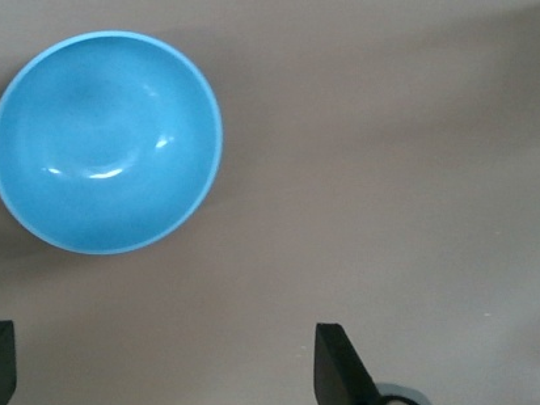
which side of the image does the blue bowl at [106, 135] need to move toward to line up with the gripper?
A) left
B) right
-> B) right
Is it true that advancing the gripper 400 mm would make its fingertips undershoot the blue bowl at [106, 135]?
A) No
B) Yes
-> A) No
